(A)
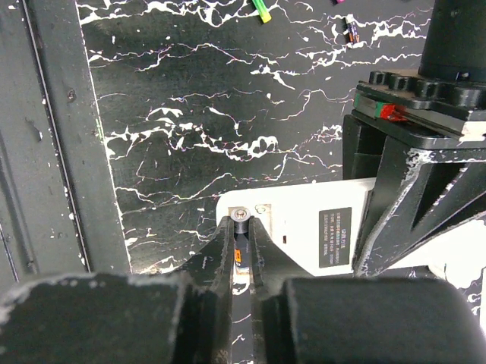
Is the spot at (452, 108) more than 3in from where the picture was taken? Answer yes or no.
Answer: yes
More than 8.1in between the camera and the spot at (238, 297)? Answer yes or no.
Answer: yes
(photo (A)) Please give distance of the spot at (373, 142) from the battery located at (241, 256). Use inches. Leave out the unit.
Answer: 3.5
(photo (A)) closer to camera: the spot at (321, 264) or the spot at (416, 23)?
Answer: spot at (321, 264)
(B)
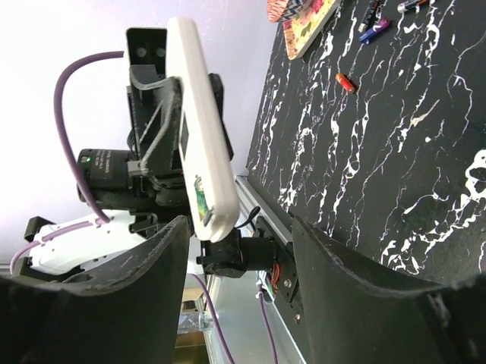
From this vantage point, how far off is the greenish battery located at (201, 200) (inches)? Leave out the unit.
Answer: 6.0
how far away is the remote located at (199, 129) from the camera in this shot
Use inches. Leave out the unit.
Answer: 5.8
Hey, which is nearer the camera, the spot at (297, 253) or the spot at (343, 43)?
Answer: spot at (297, 253)
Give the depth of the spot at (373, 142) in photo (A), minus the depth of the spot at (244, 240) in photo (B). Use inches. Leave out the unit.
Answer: -15.3
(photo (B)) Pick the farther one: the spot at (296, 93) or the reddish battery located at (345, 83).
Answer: spot at (296, 93)
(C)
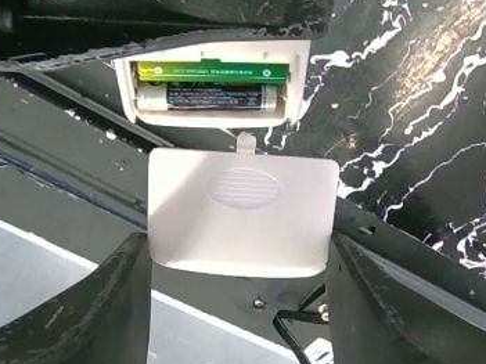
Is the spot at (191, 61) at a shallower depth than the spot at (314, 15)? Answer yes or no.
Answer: no
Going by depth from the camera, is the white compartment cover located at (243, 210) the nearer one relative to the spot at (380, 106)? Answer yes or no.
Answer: yes
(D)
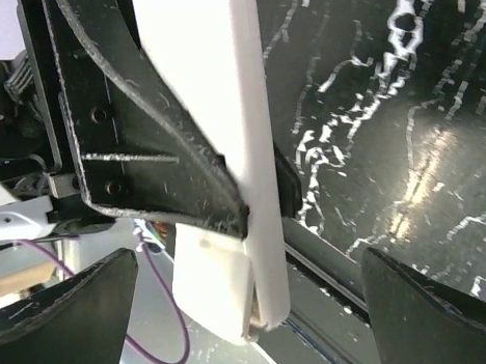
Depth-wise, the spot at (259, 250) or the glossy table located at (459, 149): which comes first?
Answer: spot at (259, 250)
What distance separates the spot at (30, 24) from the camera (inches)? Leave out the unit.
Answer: 6.4
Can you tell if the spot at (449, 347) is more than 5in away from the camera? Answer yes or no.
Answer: no
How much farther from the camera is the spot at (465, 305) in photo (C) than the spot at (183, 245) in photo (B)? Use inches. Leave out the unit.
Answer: 12.0
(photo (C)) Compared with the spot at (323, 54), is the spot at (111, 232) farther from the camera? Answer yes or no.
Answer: yes
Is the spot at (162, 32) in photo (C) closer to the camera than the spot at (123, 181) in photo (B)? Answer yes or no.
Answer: yes
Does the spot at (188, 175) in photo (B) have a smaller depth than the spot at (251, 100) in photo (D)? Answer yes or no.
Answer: no
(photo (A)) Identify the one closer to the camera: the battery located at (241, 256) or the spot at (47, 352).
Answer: spot at (47, 352)
